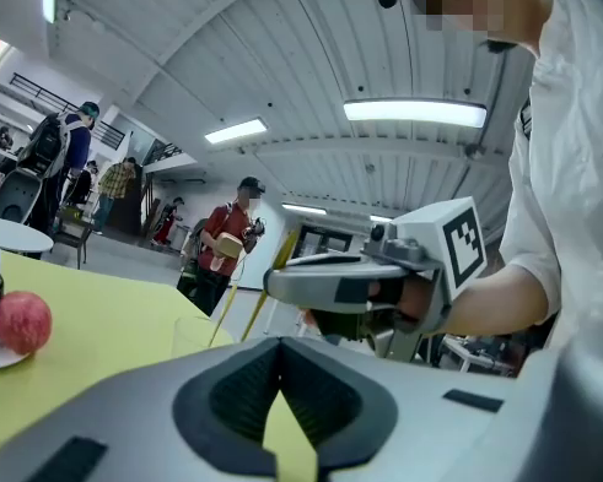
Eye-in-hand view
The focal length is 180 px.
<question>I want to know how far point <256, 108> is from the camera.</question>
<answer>about 189.3 centimeters</answer>
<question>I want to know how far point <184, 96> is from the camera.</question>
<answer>about 177.5 centimeters</answer>
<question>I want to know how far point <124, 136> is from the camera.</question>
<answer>about 332.9 centimeters</answer>
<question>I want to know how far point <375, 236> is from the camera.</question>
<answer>about 18.5 centimeters</answer>
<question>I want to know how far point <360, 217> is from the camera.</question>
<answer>about 379.5 centimeters</answer>
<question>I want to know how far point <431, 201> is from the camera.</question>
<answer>about 256.9 centimeters</answer>
